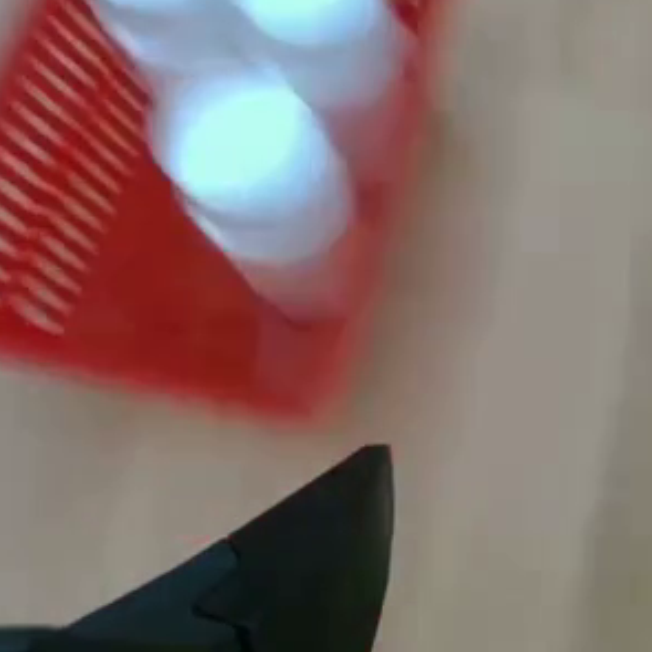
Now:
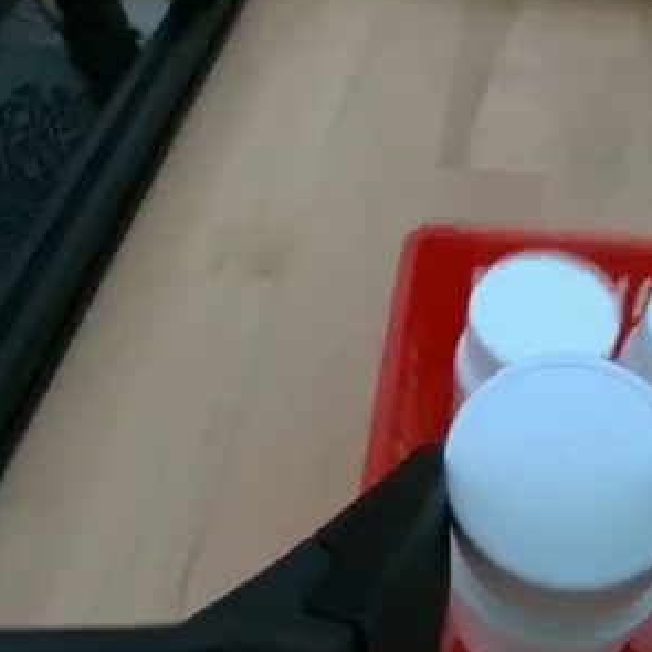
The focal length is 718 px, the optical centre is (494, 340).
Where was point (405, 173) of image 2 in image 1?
out of view
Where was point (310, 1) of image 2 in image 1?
out of view
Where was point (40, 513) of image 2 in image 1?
out of view
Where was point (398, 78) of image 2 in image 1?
out of view
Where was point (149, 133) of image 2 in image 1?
out of view
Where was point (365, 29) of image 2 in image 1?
out of view
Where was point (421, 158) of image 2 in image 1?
out of view
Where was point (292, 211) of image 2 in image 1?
out of view
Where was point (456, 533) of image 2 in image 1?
on the gripper
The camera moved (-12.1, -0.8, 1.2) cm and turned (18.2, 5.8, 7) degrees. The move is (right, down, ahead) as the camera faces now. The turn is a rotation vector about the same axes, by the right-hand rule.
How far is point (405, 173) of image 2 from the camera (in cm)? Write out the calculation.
In image 1: out of view, so can't triangulate
Depth by eye ≈ 29.5 cm
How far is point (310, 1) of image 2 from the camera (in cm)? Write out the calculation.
In image 1: out of view, so can't triangulate
Depth by eye ≈ 36.2 cm
